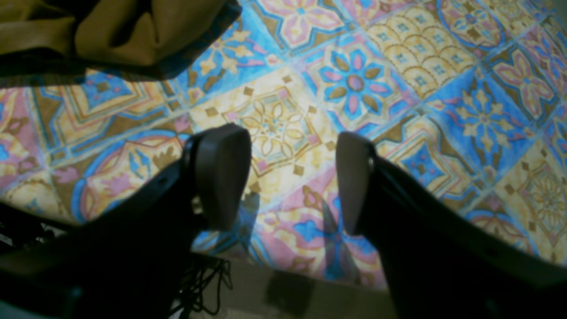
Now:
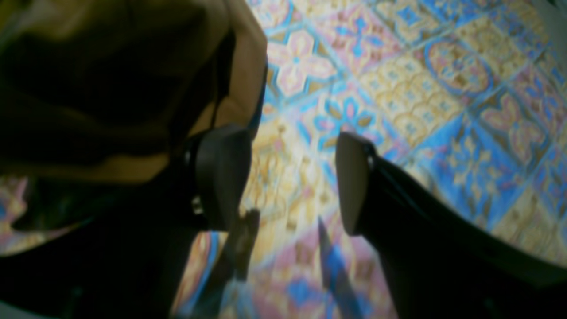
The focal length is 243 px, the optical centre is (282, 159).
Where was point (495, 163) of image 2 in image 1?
[506, 116]
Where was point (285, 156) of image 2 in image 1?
[291, 106]
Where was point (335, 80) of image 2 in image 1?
[342, 32]
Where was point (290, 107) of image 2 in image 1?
[295, 58]
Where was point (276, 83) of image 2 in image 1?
[280, 35]
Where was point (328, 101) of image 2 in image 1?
[334, 53]
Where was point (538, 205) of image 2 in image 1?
[547, 158]
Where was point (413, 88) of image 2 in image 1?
[424, 41]
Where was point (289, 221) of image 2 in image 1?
[296, 167]
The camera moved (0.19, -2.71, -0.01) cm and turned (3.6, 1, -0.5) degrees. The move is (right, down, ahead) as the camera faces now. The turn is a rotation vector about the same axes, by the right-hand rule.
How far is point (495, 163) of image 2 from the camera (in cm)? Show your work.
Same point in image 1: (506, 116)
Lens distortion: small
Without the rotation = (506, 116) rotated by (-3.6, -1, 0.5) degrees = (497, 134)
Disparity in y = 134 - 163 = -29 px
Pixels from centre = 134 - 159 = -25 px
Depth = (focal length × move down - pixels from centre × move ahead) / disparity = (243 × (-2.71) - (-25) × (-0.01)) / (-29) = (-658.53 - 0.25) / (-29) = -658.78 / (-29) = 22.7 cm
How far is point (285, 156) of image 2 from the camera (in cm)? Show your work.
Same point in image 1: (291, 106)
Lens distortion: small
Without the rotation = (291, 106) rotated by (-3.6, -1, 0.5) degrees = (287, 122)
Disparity in y = 122 - 156 = -34 px
Pixels from centre = 122 - 159 = -37 px
Depth = (focal length × move down - pixels from centre × move ahead) / disparity = (243 × (-2.71) - (-37) × (-0.01)) / (-34) = (-658.53 - 0.37) / (-34) = -658.9 / (-34) = 19.4 cm
